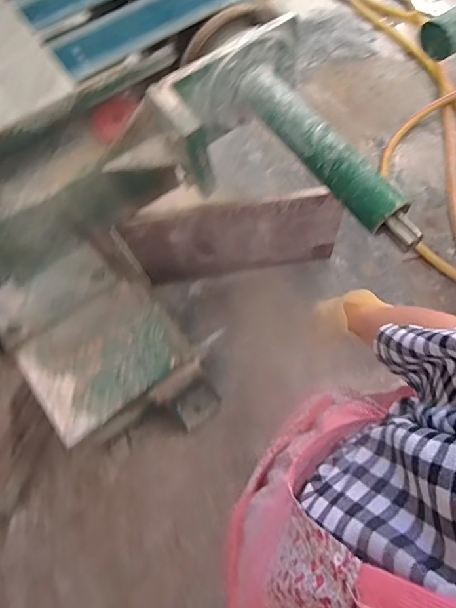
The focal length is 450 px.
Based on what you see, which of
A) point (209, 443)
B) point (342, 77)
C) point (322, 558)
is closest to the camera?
point (322, 558)

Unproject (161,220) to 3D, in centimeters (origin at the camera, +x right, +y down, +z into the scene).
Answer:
(-15.6, -20.7, 107.3)

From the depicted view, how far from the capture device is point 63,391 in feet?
3.263

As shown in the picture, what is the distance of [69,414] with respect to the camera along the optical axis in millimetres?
988

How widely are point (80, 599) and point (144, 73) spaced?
3.930 ft

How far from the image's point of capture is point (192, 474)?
1292mm

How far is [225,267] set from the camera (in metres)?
1.334

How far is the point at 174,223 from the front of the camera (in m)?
1.080

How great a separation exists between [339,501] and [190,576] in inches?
43.70

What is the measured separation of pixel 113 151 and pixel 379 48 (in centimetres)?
145.4

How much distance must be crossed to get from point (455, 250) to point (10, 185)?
1.245 meters

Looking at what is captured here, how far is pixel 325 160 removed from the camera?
0.771m

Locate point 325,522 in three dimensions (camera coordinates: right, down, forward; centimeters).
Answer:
(5.3, 11.1, 25.8)

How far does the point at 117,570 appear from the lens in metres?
1.253

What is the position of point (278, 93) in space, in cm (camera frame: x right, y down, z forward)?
(9.6, -41.2, 81.2)

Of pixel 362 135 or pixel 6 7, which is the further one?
pixel 362 135

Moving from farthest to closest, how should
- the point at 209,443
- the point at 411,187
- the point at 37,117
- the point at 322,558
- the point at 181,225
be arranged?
1. the point at 411,187
2. the point at 209,443
3. the point at 181,225
4. the point at 37,117
5. the point at 322,558

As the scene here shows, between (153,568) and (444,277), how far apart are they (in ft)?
3.624

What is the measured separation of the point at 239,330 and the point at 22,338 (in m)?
0.636

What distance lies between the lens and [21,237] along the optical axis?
928 mm

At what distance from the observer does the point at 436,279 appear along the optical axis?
1.353 meters

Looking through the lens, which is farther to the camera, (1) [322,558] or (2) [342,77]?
(2) [342,77]

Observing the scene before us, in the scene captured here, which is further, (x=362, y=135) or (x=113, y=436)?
(x=362, y=135)
